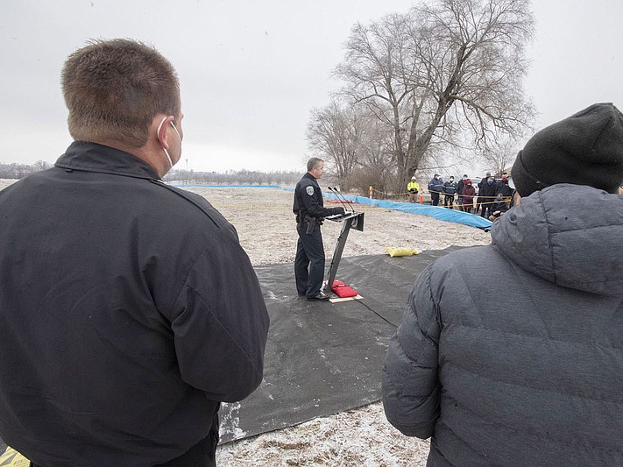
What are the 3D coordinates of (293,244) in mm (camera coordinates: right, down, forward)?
(-389, 249, 7572)

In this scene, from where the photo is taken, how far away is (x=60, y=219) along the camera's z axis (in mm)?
799

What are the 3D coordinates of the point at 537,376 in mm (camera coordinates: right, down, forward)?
(504, 318, 750)

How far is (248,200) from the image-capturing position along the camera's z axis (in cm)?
2211

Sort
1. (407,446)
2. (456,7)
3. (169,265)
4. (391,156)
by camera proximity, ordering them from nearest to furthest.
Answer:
1. (169,265)
2. (407,446)
3. (456,7)
4. (391,156)

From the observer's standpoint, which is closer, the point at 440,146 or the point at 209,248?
the point at 209,248

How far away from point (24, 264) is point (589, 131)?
1333 millimetres

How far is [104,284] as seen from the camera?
0.77 m

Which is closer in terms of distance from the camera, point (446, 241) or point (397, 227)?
point (446, 241)

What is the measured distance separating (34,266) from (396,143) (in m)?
22.0

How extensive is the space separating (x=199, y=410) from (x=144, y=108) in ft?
2.68

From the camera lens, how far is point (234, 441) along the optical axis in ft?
6.71

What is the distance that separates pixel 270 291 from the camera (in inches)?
180

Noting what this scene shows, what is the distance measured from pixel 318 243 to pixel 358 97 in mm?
20205

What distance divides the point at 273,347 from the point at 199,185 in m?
40.5

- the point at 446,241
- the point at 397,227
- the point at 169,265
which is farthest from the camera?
the point at 397,227

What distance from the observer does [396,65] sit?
20.2m

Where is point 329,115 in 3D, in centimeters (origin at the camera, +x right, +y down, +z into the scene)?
(199, -1308, 3833)

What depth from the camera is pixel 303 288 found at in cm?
433

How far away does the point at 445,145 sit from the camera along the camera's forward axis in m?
20.3

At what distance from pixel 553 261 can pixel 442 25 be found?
21.7 meters

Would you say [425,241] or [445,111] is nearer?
[425,241]

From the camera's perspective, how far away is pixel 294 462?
190 centimetres
